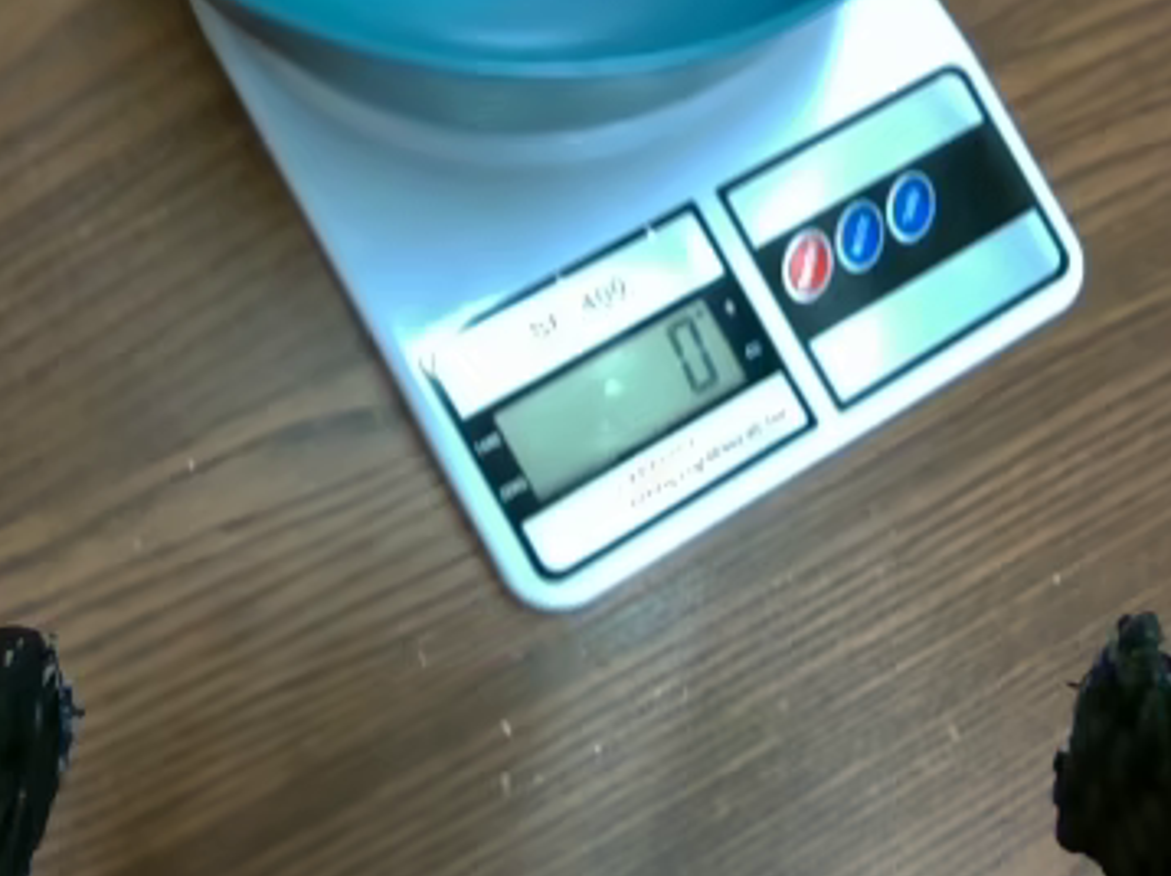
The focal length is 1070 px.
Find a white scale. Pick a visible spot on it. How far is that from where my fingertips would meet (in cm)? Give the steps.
Where the fingertips would meet: pixel (574, 692), depth ≈ 9.5 cm
White scale: pixel (672, 292), depth ≈ 22.8 cm
Ahead = object depth − fingertip depth = 22.8 − 9.5 = 13.3 cm
Right of the fingertips ≈ 1.9 cm
Down from the fingertips ≈ -3.9 cm
Distance = √(ahead² + right² + down²) = √(13.3² + 1.9² + (-3.9)²) = 14.0 cm
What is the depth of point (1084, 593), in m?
0.243
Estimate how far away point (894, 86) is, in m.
0.243
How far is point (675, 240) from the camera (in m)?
0.229
